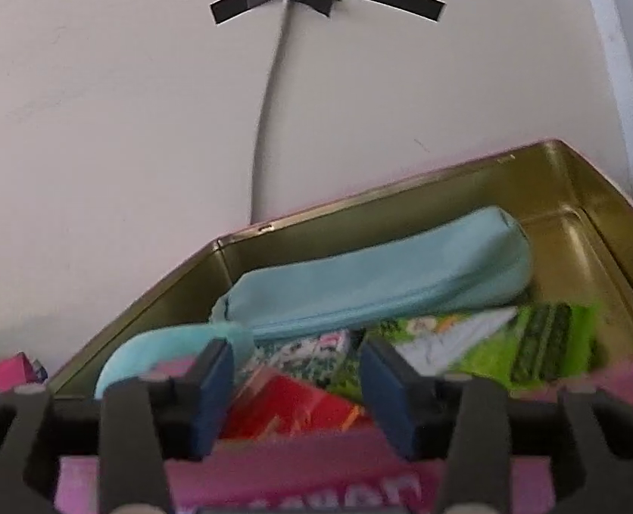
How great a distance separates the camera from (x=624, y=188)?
1.646ft

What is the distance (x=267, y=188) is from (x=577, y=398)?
0.42 meters

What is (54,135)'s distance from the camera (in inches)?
18.56

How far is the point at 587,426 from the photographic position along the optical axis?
78 millimetres

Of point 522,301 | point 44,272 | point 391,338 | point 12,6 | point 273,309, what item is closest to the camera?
point 391,338

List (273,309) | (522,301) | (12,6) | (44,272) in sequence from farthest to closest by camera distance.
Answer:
(44,272), (12,6), (273,309), (522,301)

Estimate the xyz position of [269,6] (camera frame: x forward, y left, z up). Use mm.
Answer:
(444, 39, 211)

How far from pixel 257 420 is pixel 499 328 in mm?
121

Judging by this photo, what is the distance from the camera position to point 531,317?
25.8 centimetres

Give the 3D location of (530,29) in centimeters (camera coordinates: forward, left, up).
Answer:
(45.6, -19.4, 20.3)

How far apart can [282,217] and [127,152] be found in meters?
0.15

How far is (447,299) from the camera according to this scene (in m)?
0.32

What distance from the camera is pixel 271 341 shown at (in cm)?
35.4

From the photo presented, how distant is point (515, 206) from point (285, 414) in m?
0.26

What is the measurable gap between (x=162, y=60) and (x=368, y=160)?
7.89 inches

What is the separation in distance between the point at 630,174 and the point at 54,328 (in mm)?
597

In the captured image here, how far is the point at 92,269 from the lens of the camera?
511mm

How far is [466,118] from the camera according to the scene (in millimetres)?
479

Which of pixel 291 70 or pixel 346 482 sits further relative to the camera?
pixel 291 70

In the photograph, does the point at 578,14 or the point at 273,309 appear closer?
the point at 273,309

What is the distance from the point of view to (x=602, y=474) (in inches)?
2.47

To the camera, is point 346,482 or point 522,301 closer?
point 346,482

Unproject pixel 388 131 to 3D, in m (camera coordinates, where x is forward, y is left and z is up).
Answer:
(0.481, -0.063, 0.109)
